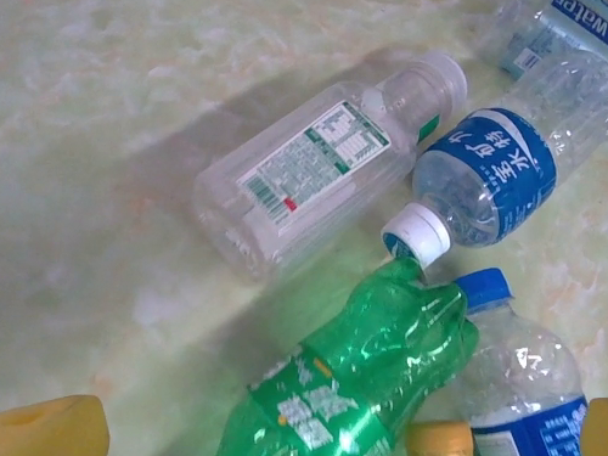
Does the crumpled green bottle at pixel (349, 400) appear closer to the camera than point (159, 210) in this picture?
yes
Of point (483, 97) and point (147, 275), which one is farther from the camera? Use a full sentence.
From the camera's viewpoint, the farther of point (147, 275) and point (483, 97) is point (483, 97).
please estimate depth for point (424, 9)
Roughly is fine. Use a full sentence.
Looking through the camera, point (424, 9) is about 333 mm away.
